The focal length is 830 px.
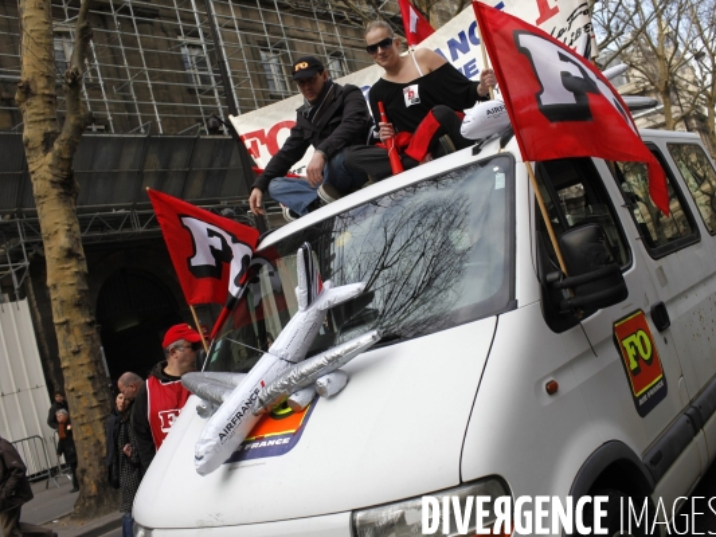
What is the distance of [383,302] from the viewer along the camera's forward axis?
321 centimetres

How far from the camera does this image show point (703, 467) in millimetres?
3712

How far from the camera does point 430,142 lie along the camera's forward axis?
425 centimetres

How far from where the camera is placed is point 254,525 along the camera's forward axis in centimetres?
259

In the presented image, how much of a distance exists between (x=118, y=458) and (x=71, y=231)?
5033 millimetres

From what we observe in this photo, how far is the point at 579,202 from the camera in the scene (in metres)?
3.64

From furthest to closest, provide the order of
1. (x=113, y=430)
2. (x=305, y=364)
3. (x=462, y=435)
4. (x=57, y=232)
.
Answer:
(x=57, y=232)
(x=113, y=430)
(x=305, y=364)
(x=462, y=435)

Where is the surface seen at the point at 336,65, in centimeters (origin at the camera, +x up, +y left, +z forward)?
(666, 70, 2723)

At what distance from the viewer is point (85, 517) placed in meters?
10.2

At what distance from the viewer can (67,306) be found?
10.3 meters

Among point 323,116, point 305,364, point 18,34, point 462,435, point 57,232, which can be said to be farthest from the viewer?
point 18,34

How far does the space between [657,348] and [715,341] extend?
0.86 meters

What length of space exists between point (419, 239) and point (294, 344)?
0.65 m

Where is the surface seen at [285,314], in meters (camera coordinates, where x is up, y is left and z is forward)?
(-0.21, 0.33, 3.73)

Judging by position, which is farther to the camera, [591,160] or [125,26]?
[125,26]

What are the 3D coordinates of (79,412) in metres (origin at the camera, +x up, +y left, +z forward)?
(-1.80, 3.46, 10.39)

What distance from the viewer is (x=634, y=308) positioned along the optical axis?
11.5 feet

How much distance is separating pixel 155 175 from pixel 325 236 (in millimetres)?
16200

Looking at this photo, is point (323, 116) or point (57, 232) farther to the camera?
point (57, 232)

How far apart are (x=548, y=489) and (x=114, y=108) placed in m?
18.5

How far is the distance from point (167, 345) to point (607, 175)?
2.96 metres

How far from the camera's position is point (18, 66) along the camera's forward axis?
58.1ft
